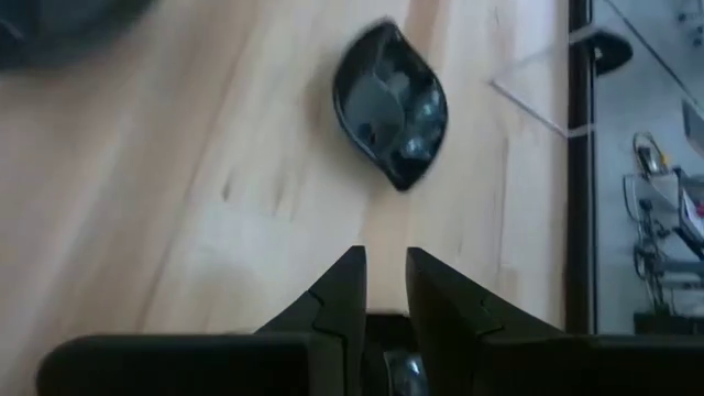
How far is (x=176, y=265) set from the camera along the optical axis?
0.163 m

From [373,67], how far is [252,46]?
0.072m

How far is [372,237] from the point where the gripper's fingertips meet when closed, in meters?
0.114

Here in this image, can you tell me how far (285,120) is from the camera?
0.672ft

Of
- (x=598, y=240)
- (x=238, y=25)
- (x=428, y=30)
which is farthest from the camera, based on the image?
(x=598, y=240)

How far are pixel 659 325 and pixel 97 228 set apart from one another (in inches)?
111.99

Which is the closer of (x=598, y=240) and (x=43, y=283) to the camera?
(x=43, y=283)

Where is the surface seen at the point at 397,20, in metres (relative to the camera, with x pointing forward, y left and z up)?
(0.269, -0.035, 0.136)

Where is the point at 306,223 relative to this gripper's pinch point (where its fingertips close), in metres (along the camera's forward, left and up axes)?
(0.092, 0.036, 0.005)

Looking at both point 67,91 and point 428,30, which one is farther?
point 428,30

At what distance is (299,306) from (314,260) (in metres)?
0.132

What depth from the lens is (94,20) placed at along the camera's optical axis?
157mm

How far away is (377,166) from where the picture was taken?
0.710 ft

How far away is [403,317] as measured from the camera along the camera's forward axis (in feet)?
0.642

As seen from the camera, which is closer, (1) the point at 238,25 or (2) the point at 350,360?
(2) the point at 350,360

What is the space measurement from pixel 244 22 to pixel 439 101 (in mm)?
128

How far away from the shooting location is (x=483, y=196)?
0.287 metres

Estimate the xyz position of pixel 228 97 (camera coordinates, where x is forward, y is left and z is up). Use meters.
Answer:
(0.189, 0.065, 0.054)

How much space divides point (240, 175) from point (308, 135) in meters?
0.048

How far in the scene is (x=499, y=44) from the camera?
0.339 metres

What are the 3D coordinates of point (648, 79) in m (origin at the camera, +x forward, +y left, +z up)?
(2.907, -2.433, 0.984)

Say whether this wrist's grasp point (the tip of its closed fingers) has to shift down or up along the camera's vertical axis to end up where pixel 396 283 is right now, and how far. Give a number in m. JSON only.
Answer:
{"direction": "down", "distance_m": 0.035}

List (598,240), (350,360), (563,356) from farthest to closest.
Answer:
(598,240) → (350,360) → (563,356)

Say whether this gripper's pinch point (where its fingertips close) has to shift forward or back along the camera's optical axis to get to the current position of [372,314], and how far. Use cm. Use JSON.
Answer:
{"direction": "forward", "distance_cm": 7.9}

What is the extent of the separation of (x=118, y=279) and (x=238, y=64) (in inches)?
4.83

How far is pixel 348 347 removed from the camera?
62 mm

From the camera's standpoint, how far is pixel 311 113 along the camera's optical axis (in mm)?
215
